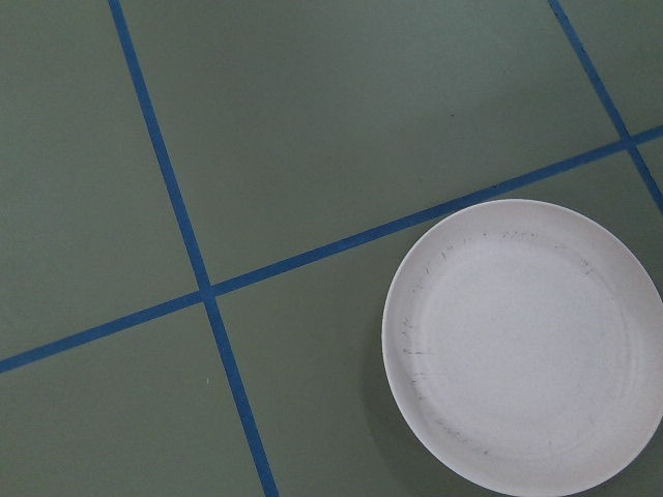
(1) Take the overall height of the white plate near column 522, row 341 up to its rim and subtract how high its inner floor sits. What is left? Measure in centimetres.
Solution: 2 centimetres
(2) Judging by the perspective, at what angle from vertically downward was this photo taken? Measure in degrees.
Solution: 13°
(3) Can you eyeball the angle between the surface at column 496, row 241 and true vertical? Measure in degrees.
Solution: 72°
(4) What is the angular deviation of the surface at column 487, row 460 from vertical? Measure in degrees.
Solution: 69°
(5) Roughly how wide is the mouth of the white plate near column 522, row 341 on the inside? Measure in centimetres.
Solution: 22 centimetres
